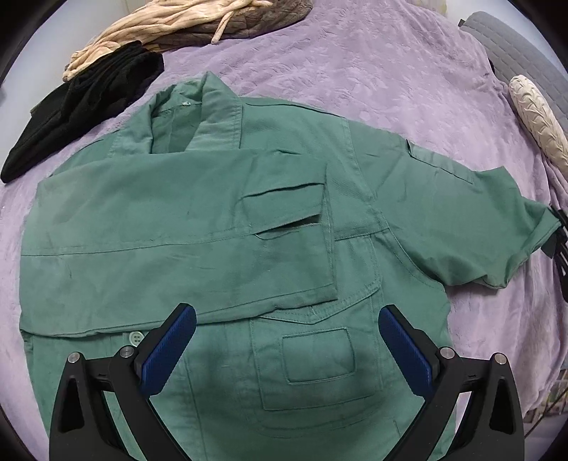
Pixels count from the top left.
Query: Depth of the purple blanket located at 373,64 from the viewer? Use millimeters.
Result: Around 313 millimeters
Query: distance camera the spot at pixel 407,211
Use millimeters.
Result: Around 194 millimeters
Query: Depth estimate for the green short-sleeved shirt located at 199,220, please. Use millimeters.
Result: Around 182 millimeters
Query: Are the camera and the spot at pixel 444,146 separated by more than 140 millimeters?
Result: Yep
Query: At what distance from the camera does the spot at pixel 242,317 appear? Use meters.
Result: Around 0.159 meters
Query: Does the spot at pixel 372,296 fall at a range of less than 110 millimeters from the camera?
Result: Nope
